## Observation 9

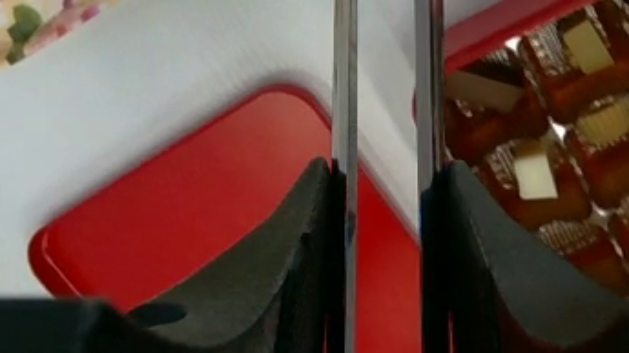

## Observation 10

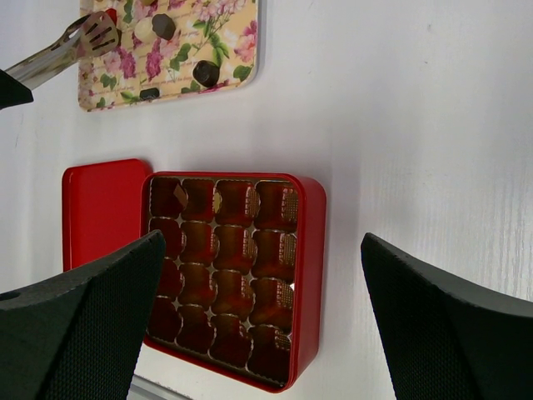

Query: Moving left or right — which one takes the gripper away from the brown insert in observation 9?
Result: left
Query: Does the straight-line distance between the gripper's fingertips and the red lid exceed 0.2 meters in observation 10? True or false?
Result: true
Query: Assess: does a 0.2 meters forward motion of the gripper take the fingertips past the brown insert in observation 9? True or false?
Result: true
